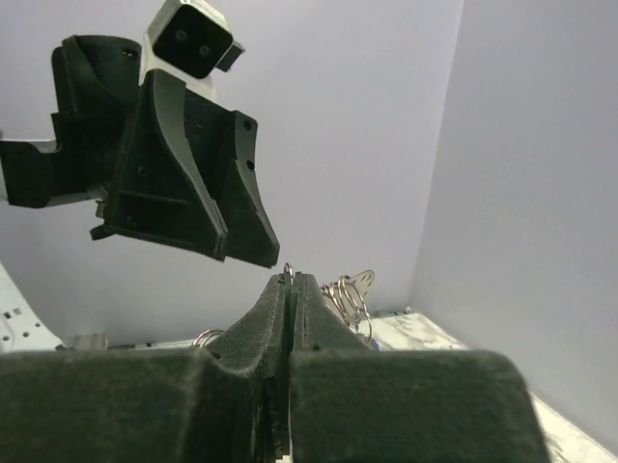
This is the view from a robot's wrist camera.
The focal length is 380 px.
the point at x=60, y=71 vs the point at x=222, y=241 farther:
point at x=60, y=71
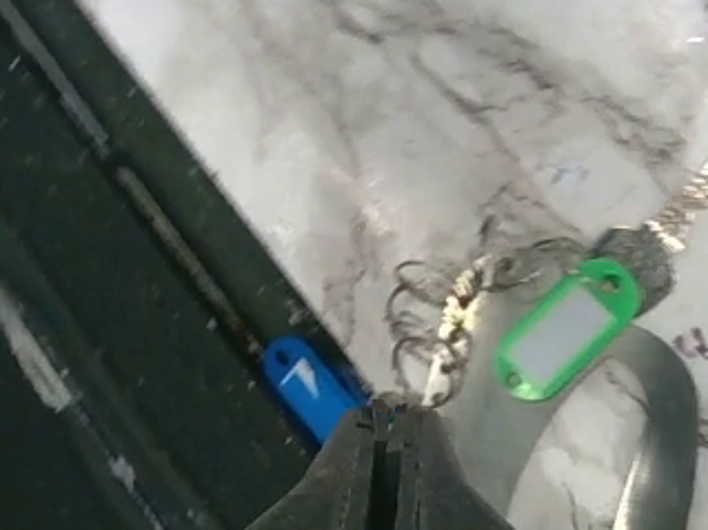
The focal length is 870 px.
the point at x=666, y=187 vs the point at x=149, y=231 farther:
point at x=149, y=231
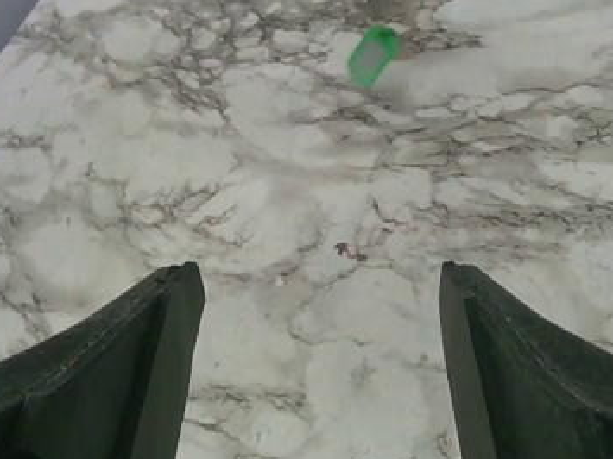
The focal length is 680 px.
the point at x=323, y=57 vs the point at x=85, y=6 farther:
point at x=85, y=6
